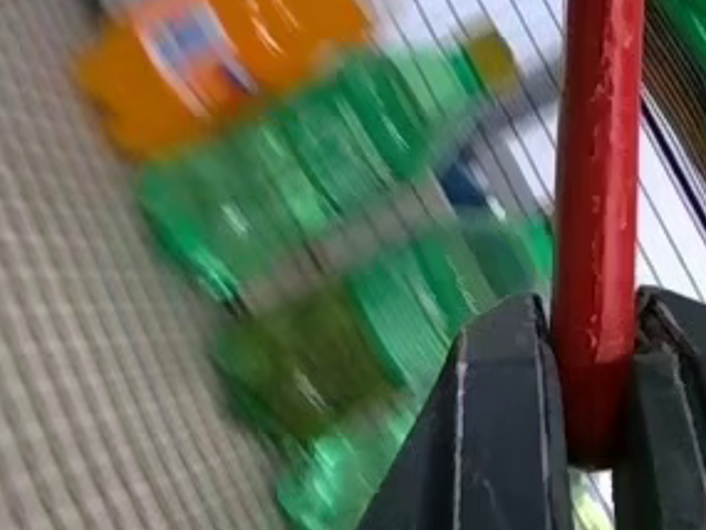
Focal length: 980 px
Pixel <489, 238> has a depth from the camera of 0.391 m.
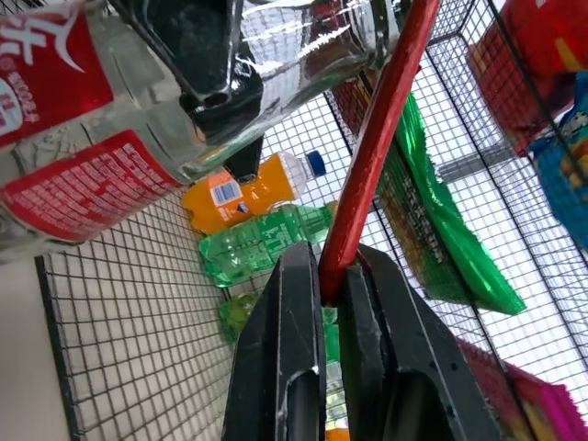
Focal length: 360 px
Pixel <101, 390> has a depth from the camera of 0.190 m.
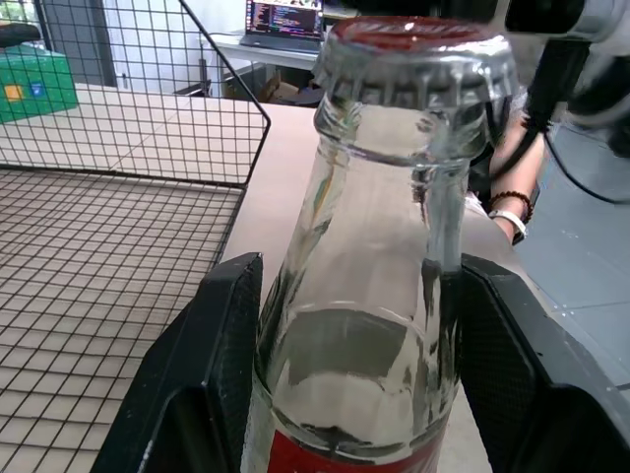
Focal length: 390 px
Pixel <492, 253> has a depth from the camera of 0.328 m.
